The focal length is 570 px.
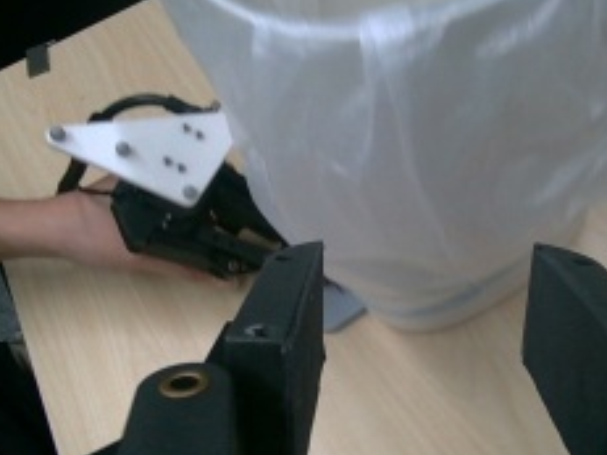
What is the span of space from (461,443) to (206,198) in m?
0.205

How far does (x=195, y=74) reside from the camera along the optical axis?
54.6 centimetres

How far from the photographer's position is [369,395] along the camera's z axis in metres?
0.344

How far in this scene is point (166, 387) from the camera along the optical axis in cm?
6.8

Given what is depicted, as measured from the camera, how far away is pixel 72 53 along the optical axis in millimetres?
607

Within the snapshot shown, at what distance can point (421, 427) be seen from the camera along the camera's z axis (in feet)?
1.069

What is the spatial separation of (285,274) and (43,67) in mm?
598

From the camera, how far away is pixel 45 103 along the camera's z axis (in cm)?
57.1

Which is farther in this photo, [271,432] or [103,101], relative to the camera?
[103,101]

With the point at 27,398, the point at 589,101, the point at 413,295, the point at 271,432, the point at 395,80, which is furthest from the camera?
the point at 27,398

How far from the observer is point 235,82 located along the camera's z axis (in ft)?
0.641

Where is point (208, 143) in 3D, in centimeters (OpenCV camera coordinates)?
(-4.6, -4.2, 29.7)

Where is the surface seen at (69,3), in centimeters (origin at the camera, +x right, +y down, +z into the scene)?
(-46.9, -45.2, 123.1)

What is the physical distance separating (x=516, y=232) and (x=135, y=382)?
10.86 inches

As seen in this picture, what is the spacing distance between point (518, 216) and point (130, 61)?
470mm

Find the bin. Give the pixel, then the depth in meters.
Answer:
(445, 127), 0.172 meters

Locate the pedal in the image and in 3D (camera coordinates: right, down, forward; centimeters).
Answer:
(340,311), at (2.5, 5.4, 36.8)

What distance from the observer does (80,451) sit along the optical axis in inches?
14.60

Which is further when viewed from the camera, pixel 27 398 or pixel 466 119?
pixel 27 398
